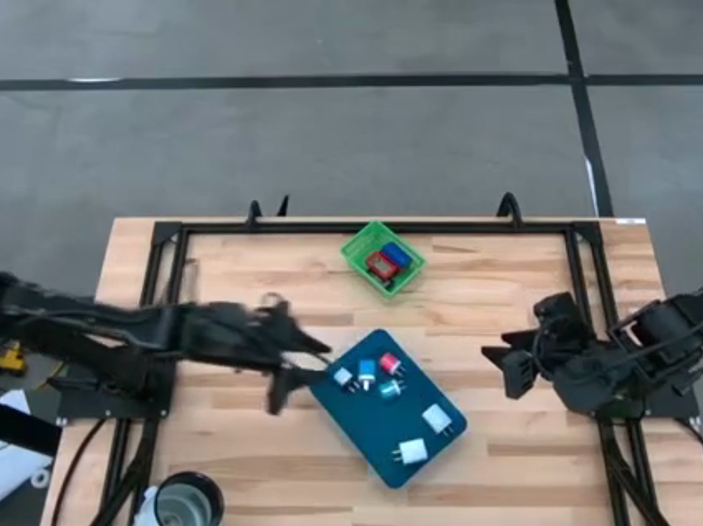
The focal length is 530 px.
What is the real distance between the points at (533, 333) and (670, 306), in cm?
20.0
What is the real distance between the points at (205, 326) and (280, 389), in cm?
13.8
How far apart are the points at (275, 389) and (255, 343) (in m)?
0.076
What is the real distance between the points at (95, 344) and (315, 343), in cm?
35.9
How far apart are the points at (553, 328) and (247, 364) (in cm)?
42.5
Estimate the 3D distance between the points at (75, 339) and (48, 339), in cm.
4.4
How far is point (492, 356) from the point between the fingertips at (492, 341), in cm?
4.1
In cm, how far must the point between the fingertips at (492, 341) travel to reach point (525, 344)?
4.7
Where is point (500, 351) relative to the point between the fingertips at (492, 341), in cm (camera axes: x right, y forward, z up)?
-0.2, -5.7, -0.9
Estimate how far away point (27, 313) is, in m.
0.668
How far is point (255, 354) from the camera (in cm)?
75.5
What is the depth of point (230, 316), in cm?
68.9
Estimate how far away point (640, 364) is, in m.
0.581
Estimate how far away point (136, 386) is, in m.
0.908
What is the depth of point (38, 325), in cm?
76.8
